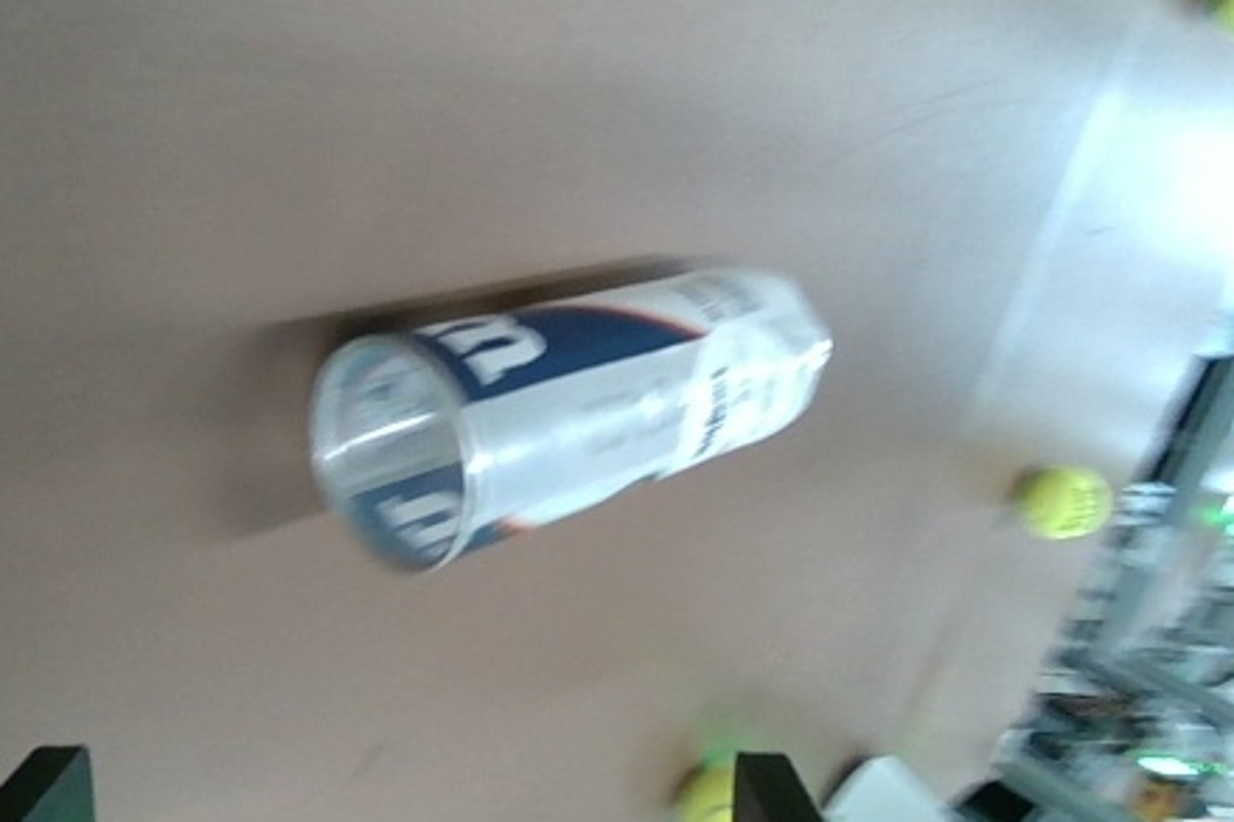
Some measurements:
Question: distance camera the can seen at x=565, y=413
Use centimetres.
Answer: Around 34.3 cm

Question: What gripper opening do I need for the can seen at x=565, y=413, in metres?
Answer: Around 0.069 m

